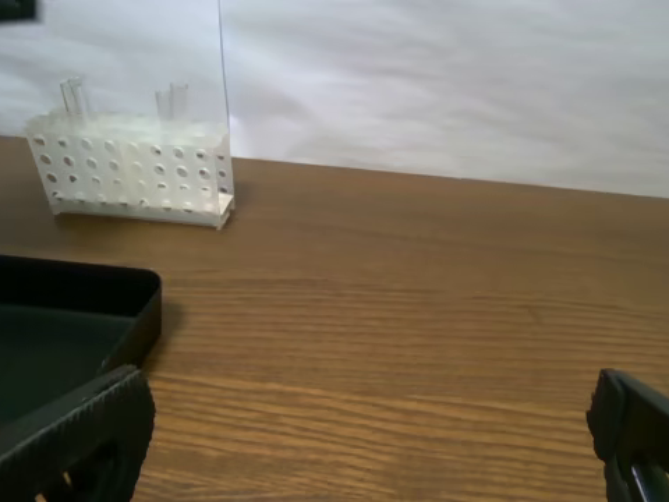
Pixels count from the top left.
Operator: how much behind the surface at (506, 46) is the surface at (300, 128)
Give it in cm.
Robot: 8
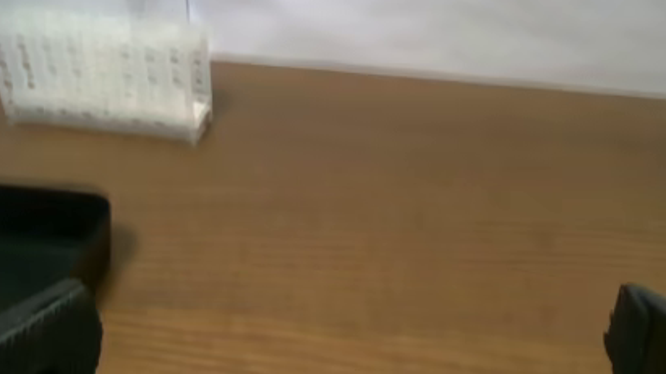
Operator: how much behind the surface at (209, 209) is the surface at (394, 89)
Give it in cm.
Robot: 19
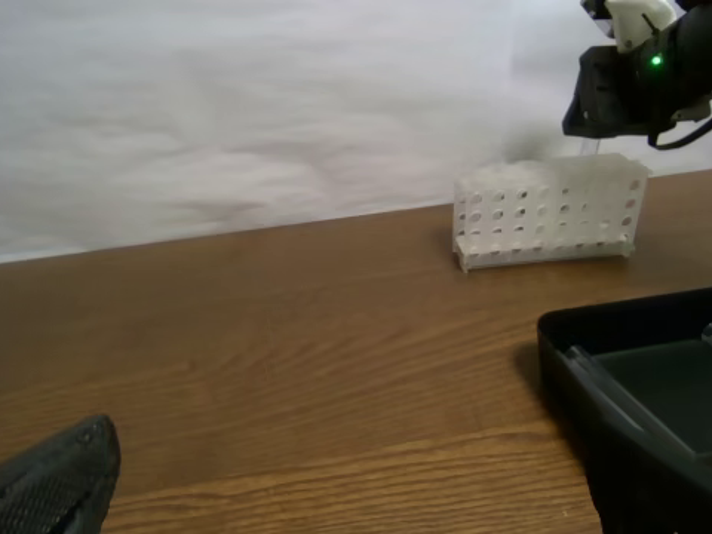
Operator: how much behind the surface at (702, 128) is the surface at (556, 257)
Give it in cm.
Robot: 11
